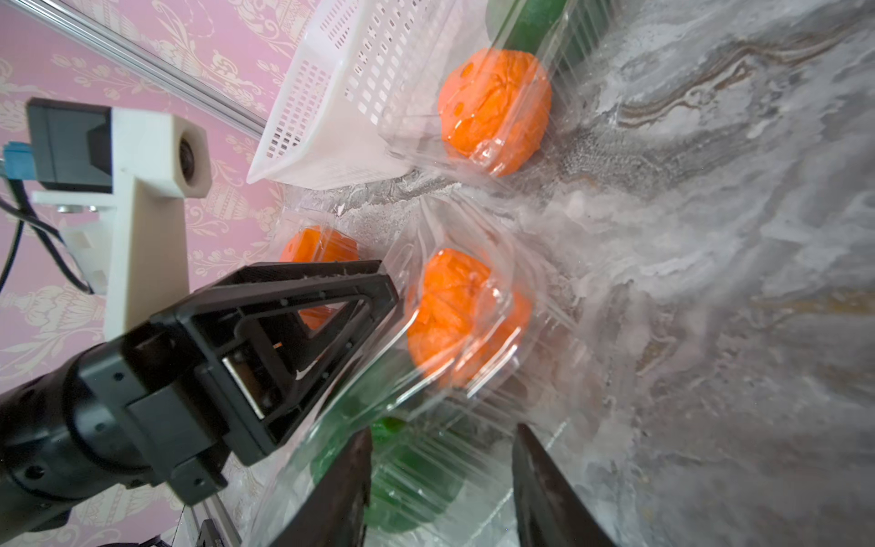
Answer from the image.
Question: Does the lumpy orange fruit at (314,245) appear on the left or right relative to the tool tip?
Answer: Left

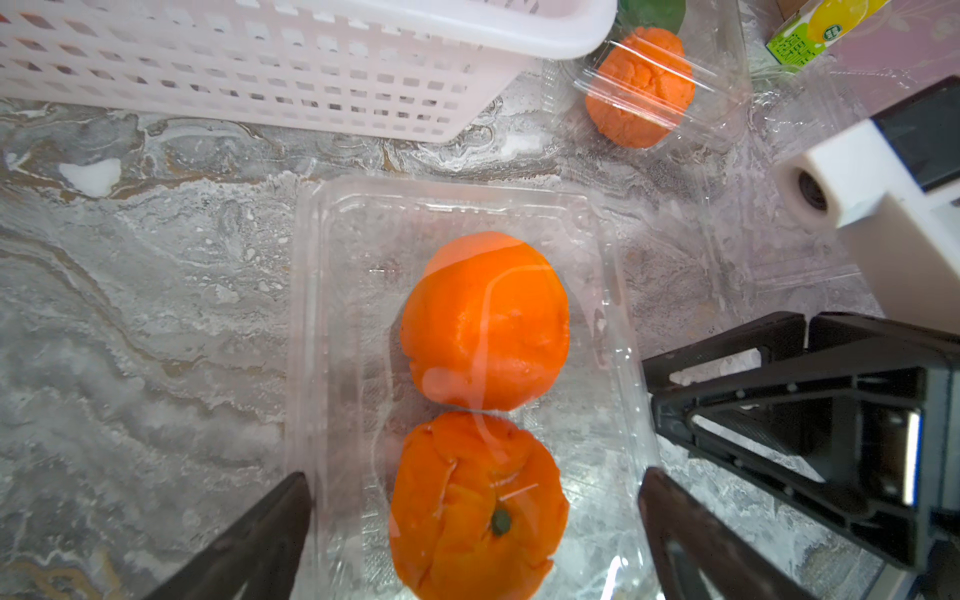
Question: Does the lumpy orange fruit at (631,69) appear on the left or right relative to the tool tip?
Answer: Right

